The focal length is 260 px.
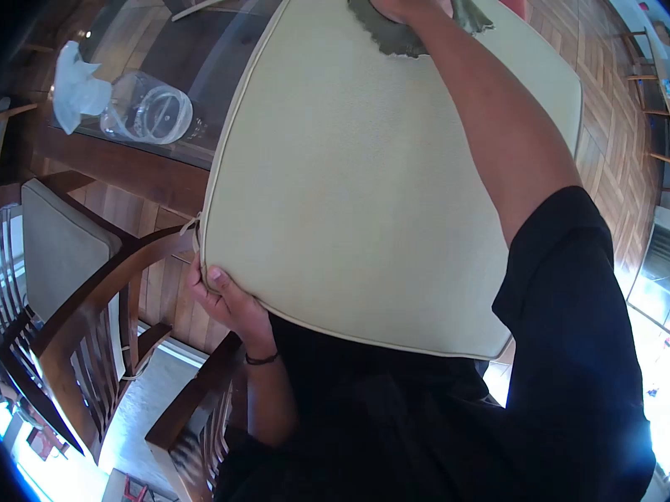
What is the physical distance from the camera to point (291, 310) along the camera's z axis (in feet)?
1.002

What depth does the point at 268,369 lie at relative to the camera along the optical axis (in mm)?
320

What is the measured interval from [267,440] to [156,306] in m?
0.951

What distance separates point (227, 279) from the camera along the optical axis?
11.22 inches

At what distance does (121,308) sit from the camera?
19.33 inches

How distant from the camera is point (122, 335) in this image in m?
0.505

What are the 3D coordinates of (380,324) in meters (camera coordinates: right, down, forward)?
(0.055, 0.090, 0.306)

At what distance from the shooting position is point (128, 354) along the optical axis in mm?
534

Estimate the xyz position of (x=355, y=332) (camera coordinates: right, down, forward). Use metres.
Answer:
(0.025, 0.102, 0.311)

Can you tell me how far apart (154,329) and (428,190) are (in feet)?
3.705

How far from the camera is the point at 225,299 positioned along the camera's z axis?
28.7 centimetres

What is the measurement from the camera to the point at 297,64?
0.212 metres

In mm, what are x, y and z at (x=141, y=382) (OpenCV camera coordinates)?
(-1218, 792, 1105)

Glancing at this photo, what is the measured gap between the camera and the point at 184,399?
0.838 feet
